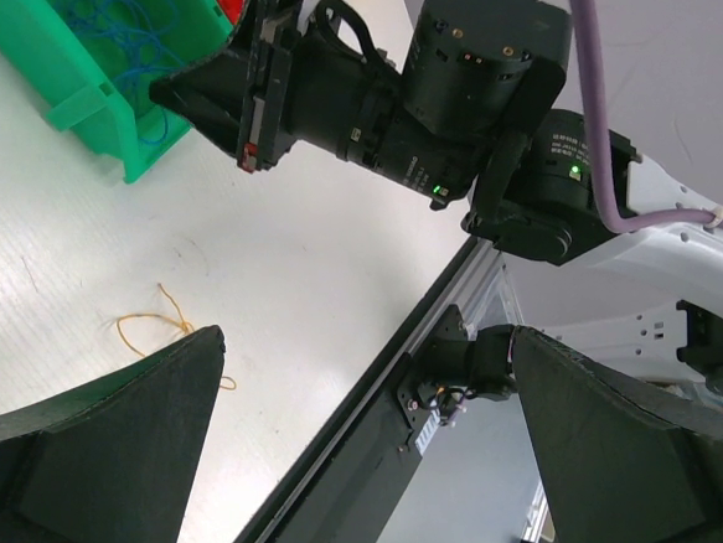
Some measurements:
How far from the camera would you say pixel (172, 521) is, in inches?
4.4
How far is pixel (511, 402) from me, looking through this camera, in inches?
35.0
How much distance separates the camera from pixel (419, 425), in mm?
646
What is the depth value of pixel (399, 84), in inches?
10.1
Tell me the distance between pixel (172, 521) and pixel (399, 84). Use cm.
22.1
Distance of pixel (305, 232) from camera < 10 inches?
no
